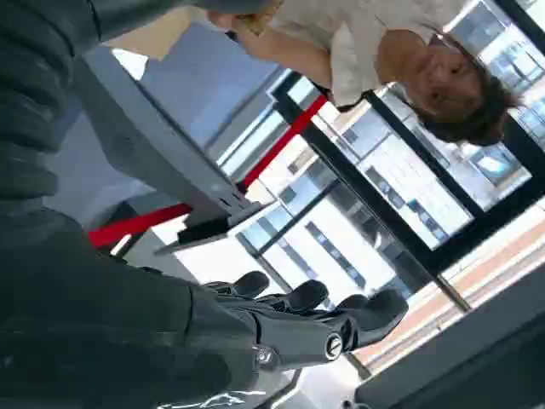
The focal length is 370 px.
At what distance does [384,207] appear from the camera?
11.945 ft

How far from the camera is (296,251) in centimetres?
416.9

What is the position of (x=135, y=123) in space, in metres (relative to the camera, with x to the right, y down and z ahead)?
(-0.496, -0.298, 1.399)

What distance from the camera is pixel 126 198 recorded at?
3290mm

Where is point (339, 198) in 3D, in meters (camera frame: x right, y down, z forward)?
(0.723, -0.059, 3.914)

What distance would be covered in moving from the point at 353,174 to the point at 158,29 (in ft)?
10.463

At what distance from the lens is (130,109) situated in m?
1.436

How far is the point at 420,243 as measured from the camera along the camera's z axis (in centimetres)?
360.8

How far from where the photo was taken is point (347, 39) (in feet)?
2.940

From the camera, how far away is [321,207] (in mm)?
4000

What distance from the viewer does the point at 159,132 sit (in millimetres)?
1481

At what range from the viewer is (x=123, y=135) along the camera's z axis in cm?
141.2

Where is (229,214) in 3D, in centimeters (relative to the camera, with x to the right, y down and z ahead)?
(-14.9, 3.5, 133.2)
